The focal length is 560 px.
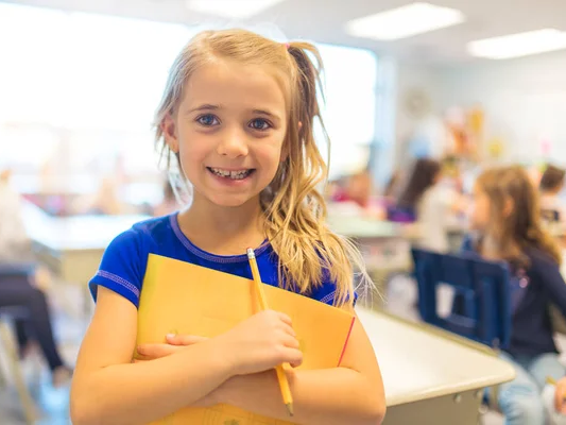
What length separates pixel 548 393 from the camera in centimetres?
158

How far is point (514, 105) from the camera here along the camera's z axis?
814cm

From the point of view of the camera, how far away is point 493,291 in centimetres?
189

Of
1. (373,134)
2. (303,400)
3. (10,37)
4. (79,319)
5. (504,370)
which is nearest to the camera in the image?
(303,400)

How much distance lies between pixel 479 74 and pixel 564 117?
166 centimetres

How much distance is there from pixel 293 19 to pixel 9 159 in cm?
338

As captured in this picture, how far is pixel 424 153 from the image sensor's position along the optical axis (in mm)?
8076

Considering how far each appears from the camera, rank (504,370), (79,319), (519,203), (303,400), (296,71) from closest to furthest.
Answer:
(303,400), (296,71), (504,370), (519,203), (79,319)

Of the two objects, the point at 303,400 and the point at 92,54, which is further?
the point at 92,54

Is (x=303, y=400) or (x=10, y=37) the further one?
(x=10, y=37)

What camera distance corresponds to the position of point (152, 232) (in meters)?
0.89

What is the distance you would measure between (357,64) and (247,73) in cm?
771

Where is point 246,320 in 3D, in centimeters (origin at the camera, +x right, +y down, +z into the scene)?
(-5, 14, 75)

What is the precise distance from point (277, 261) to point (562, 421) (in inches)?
41.6

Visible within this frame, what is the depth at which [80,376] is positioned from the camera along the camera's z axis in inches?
29.5

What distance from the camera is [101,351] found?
76 cm

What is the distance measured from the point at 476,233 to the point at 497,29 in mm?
4946

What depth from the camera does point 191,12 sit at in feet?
20.0

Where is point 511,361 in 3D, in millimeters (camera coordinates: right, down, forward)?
(766, 501, 1902)

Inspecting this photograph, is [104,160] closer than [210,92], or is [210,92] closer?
[210,92]

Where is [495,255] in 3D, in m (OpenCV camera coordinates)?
(0.78, 0.16, 2.09)

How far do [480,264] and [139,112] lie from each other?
17.0 ft

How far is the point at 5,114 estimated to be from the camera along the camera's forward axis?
5.67 m
